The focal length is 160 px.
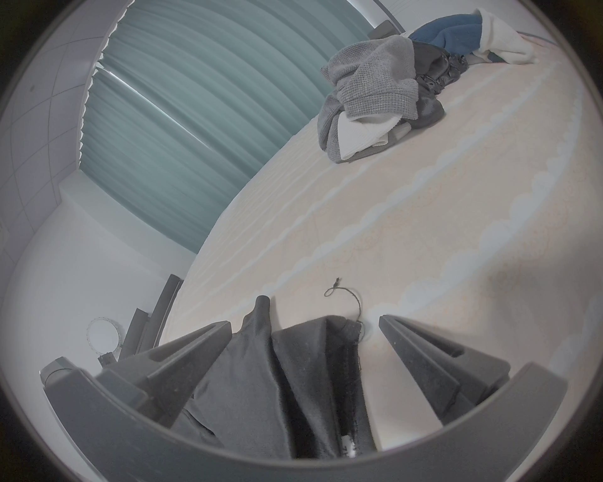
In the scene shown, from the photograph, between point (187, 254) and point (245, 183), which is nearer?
point (245, 183)

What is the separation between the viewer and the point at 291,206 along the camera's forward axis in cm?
27.6

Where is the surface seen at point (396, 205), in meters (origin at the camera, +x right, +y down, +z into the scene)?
(0.080, -0.030, 0.122)

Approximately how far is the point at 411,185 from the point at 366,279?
0.295 ft

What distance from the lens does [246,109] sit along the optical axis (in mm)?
1029

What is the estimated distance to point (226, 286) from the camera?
299mm

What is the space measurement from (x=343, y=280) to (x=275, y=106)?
1420 millimetres

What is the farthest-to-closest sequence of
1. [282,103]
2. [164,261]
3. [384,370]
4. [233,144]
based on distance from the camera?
1. [164,261]
2. [233,144]
3. [282,103]
4. [384,370]

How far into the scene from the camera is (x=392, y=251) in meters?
0.11

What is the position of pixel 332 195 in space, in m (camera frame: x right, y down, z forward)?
(0.040, -0.057, 0.201)

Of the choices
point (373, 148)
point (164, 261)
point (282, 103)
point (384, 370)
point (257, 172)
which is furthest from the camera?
point (164, 261)

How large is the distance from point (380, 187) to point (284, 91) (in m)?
1.35

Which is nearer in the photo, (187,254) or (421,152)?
(421,152)

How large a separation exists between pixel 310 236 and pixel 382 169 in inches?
4.38

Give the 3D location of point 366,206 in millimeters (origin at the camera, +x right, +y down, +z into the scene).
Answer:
(63, -34, 147)

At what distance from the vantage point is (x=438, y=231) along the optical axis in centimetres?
8.7

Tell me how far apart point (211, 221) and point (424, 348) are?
214.1 centimetres

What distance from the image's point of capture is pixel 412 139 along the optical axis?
0.15m

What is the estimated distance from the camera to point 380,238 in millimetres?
119

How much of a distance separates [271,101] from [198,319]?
56.07 inches

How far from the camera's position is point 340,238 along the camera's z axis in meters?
0.15

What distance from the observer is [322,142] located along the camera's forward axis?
0.969 ft

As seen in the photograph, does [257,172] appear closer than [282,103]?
No
